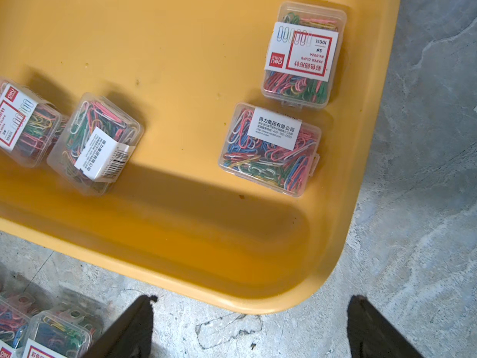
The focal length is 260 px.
[request] Relative to my fingertips, how far to the side is the yellow tray at (x=136, y=20), in millimetres? Digits only. Count right as positive.
[reply] -104
[request] Does pointing the jaws straight at the yellow tray at (x=136, y=20) require an upward or a downward shift in the gripper camera image?
[reply] up
[request] How far is the yellow tray at (x=136, y=20) beyond where the jaws currently end, along the gripper axis, in millimetres? Digits only.
[reply] 207
